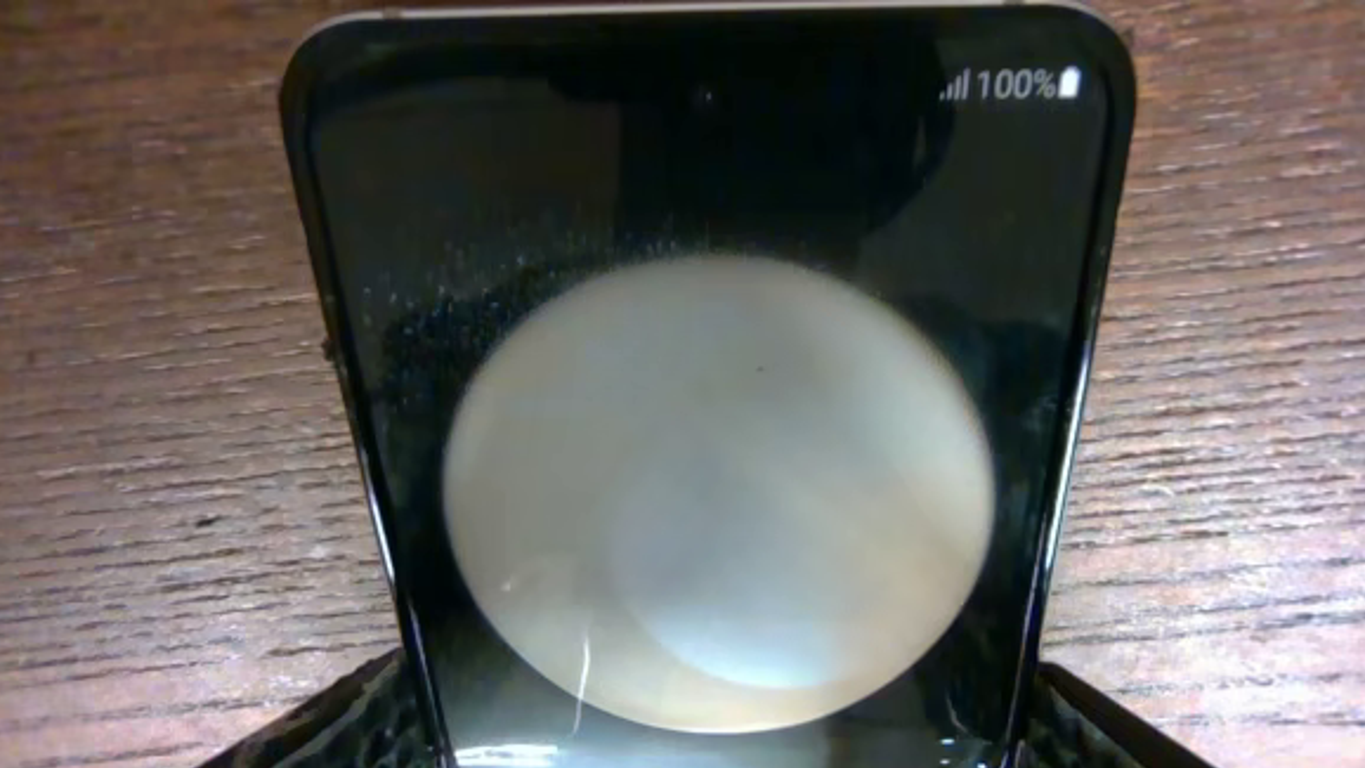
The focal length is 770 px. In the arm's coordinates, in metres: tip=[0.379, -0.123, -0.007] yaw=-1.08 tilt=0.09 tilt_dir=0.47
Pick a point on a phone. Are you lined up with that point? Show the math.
Phone: pixel (556, 154)
Going straight down, the gripper lands at: (731, 698)
Error right in the picture: about -0.016 m
Error up in the picture: about 0.063 m
Picture right, in the arm's axes = (cos(yaw), sin(yaw)) = (cos(-1.08), sin(-1.08)) = (0.471, -0.882)
Picture up, in the arm's axes = (-sin(yaw), cos(yaw)) = (0.882, 0.471)
Move = error right * picture right + error up * picture up = -0.016 * (0.471, -0.882) + 0.063 * (0.882, 0.471) = (0.048, 0.044) m
Target = tip + move = (0.379, -0.123) + (0.048, 0.044) = (0.427, -0.079) m
Distance to move = sqrt(0.048^2 + 0.044^2) = 0.065 m
Lined up (within 0.02 m)? 0.065 >= 0.02, so no
